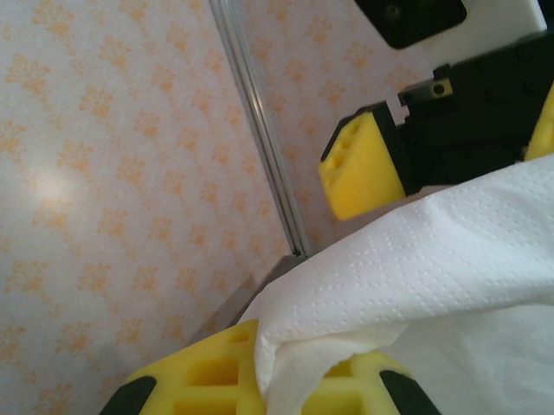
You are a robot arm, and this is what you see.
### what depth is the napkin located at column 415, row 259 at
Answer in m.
0.065 m

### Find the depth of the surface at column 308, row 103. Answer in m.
0.752 m

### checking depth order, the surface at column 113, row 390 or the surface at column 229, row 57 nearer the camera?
The surface at column 113, row 390

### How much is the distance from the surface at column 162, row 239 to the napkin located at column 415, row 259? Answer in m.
0.636 m

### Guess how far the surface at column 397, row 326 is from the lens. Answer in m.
0.067 m

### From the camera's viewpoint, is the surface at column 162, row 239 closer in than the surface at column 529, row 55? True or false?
False

